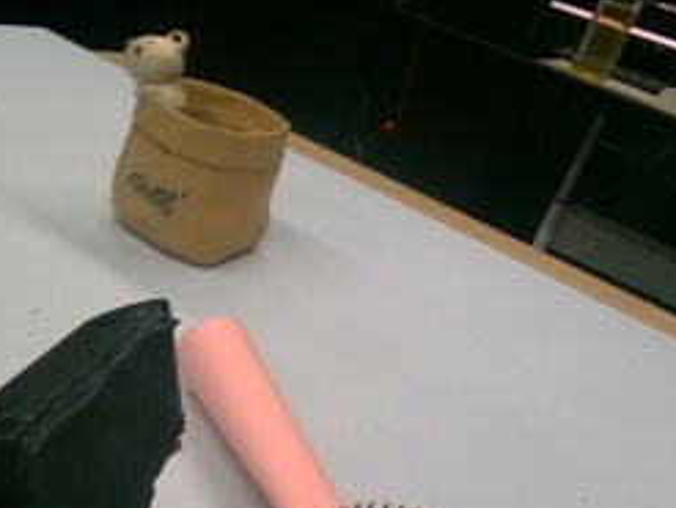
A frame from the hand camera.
Would the holder at 196,174 get closer to the centre if the camera's view shifted left?
Yes
To slide the holder at 196,174 away from the centre of the photo, which side of it should you push on, right or left?
Right
